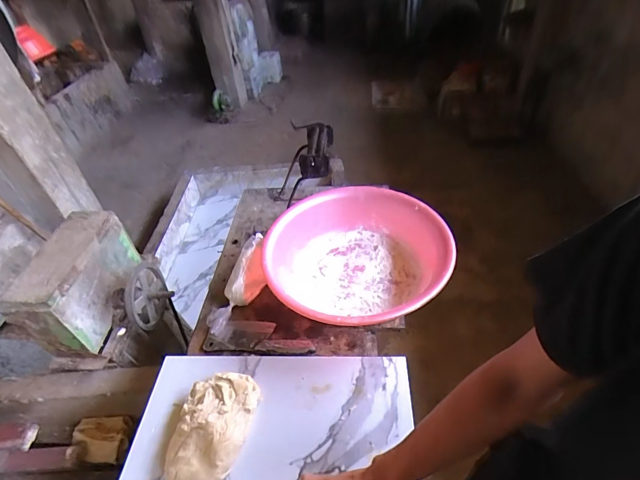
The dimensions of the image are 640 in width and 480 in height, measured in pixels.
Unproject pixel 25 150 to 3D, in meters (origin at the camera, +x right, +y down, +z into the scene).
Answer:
(-1.253, -0.380, 1.543)

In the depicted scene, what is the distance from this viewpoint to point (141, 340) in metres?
1.10

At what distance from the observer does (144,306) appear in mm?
1092

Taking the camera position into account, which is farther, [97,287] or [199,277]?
[199,277]

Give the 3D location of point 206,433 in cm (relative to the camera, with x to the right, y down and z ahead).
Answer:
(-18.7, 31.9, 59.8)

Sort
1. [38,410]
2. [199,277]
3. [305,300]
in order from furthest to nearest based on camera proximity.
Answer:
[199,277] → [38,410] → [305,300]

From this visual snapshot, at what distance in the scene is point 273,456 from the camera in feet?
2.01

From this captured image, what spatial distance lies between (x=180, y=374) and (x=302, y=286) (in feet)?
1.08

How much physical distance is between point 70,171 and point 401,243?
1667 mm

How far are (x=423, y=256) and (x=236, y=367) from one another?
47.5 cm

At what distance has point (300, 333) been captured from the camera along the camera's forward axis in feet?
2.63

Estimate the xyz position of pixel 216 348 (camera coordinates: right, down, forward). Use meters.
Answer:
(-0.223, 0.233, 0.780)

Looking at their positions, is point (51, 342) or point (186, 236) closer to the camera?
point (51, 342)

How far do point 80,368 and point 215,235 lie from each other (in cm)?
143.8

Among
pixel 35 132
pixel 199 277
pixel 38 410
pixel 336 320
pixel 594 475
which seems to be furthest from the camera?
pixel 199 277

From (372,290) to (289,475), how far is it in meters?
0.41

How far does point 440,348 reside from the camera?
163.4cm

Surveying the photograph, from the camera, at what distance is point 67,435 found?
1.07 m

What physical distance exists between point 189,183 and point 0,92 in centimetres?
114.6

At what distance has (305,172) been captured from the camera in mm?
861

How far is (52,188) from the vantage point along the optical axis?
1.68 m

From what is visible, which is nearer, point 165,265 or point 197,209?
point 165,265

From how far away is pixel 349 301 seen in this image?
0.84m
